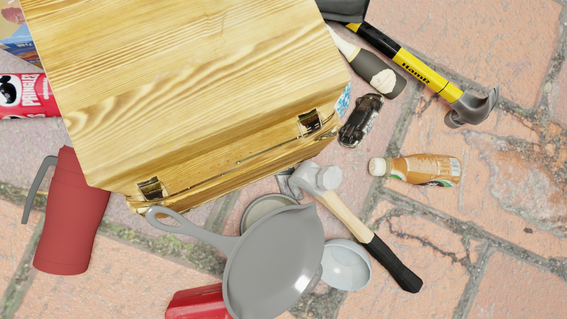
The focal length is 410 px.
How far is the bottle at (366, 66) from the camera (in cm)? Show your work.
Edge pixels: (326, 25), (404, 88)
Actual size across the view ≈ 17.8 cm
Size in the image = √((404 - 326)² + (88 - 25)²) = 100 px
Distance = focal length · actual size / size in the image = 410 · 17.8 / 100 = 73.0 cm
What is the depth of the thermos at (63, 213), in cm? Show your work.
Edge pixels: (72, 145), (35, 266)
Actual size across the view ≈ 19.2 cm
Size in the image = √((72 - 35)² + (266 - 145)²) = 127 px
Distance = focal length · actual size / size in the image = 410 · 19.2 / 127 = 62.0 cm
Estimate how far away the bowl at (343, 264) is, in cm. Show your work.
Edge pixels: (345, 238), (345, 291)
Actual size across the view ≈ 9.1 cm
Size in the image = 291 - 238 = 53 px
Distance = focal length · actual size / size in the image = 410 · 9.1 / 53 = 70.4 cm
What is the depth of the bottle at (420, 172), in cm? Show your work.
Edge pixels: (368, 166), (461, 172)
Actual size across the view ≈ 17.0 cm
Size in the image = √((461 - 368)² + (172 - 166)²) = 93 px
Distance = focal length · actual size / size in the image = 410 · 17.0 / 93 = 74.9 cm
